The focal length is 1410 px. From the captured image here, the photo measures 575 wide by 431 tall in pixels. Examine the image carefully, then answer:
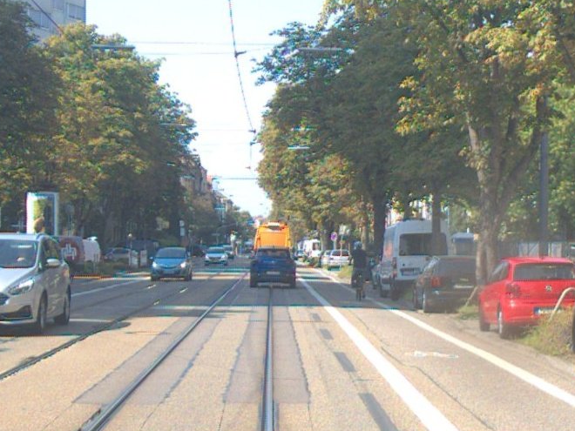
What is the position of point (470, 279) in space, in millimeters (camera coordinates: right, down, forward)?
(4598, 1542, 35108)

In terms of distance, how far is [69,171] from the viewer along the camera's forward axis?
70963 millimetres

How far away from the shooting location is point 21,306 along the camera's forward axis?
23492mm

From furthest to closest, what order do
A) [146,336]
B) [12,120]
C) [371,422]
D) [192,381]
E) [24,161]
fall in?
[24,161] → [12,120] → [146,336] → [192,381] → [371,422]

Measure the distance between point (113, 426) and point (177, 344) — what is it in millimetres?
9525

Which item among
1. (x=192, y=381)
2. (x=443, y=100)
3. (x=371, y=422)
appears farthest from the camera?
(x=443, y=100)

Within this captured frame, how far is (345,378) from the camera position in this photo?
16.0 meters

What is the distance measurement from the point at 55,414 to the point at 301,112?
5139 centimetres

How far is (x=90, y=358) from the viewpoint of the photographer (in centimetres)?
1819

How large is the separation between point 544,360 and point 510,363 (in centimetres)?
139

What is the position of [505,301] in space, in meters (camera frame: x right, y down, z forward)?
(4.00, 1.50, 25.60)

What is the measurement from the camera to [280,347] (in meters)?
20.5

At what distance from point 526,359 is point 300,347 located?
3275 mm

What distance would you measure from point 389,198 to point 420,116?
82.6 ft

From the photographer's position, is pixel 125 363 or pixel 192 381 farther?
pixel 125 363

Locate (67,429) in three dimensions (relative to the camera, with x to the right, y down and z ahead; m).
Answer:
(-1.78, 1.66, 11.48)

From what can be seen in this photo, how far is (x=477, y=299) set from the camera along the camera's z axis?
3152 centimetres

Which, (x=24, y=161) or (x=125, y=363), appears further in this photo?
(x=24, y=161)

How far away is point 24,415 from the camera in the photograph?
482 inches

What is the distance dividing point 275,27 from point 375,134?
13.1 metres

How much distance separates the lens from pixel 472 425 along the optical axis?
39.7 feet

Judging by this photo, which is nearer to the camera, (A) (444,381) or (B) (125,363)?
(A) (444,381)

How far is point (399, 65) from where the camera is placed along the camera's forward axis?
40644mm
